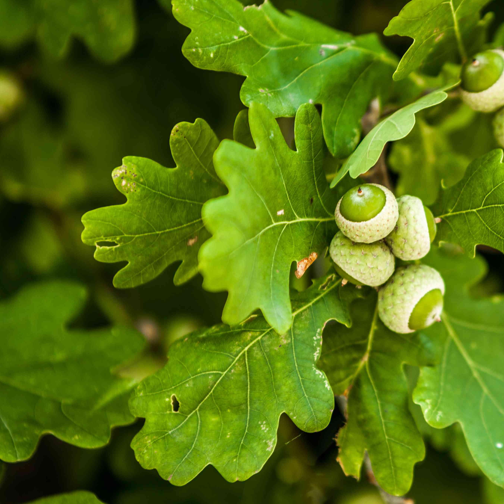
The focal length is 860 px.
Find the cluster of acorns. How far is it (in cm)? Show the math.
Pixel: (380, 248)
Edges: (357, 187), (423, 328)
Size in pixels = √((423 − 357)² + (328 − 187)²) = 156 px
Actual size ≈ 3.3 cm
Depth = focal length × actual size ÷ size in pixels = 860 × 3.3 ÷ 156 = 18.2 cm
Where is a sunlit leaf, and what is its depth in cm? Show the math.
Pixel: (267, 216)
Edges: (240, 321), (303, 105)
Size in pixels = √((303 − 240)² + (321 − 105)²) = 225 px
Actual size ≈ 4.5 cm
Depth = focal length × actual size ÷ size in pixels = 860 × 4.5 ÷ 225 = 17.2 cm
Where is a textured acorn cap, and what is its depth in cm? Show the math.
Pixel: (408, 296)
Edges: (383, 324), (432, 268)
Size in pixels = √((432 − 383)² + (324 − 268)²) = 74 px
Actual size ≈ 1.6 cm
Depth = focal length × actual size ÷ size in pixels = 860 × 1.6 ÷ 74 = 18.6 cm
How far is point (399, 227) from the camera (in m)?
0.183
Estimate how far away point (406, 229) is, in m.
0.183
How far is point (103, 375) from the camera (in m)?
0.227
